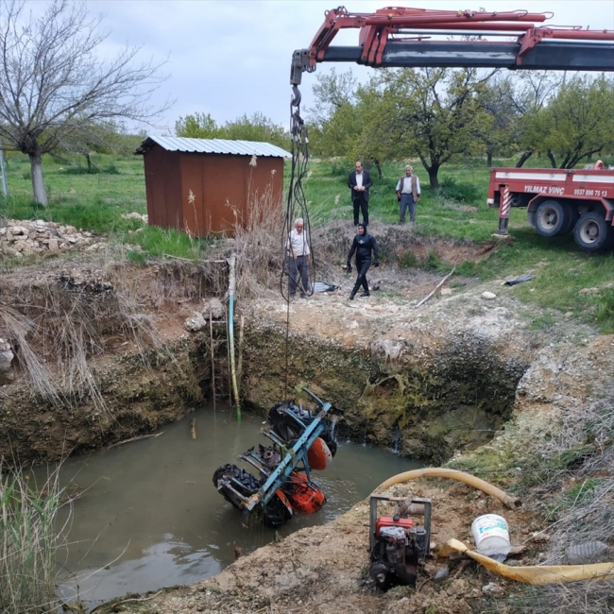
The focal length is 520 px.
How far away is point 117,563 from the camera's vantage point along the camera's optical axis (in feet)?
20.5

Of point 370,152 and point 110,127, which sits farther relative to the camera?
point 370,152

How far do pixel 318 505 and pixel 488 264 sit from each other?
23.2 feet

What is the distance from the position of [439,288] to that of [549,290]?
7.49 feet

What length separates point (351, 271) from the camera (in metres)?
12.6

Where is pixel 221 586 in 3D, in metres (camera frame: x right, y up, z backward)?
(-0.76, -2.49, -4.63)

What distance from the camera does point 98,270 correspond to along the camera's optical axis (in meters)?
9.23

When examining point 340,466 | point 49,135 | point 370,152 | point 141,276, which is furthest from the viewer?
point 370,152

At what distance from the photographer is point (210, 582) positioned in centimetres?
471

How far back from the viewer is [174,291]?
1019 cm

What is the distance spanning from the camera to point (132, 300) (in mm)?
9297

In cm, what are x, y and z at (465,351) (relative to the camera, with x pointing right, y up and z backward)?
(263, -74, -862)

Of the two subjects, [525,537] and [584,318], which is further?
[584,318]

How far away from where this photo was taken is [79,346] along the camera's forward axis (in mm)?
8445

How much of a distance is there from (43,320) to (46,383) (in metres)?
1.14

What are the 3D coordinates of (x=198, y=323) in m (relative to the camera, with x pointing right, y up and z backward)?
(-2.07, -0.32, -9.94)

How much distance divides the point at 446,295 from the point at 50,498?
831 centimetres

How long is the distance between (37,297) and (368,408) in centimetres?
582

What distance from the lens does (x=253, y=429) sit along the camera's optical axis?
9.43m

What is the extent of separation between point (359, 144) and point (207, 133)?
30.4 feet

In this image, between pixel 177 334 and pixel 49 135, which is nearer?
pixel 177 334

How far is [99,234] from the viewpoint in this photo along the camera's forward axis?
37.9 feet

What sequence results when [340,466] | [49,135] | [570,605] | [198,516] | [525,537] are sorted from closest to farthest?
[570,605], [525,537], [198,516], [340,466], [49,135]
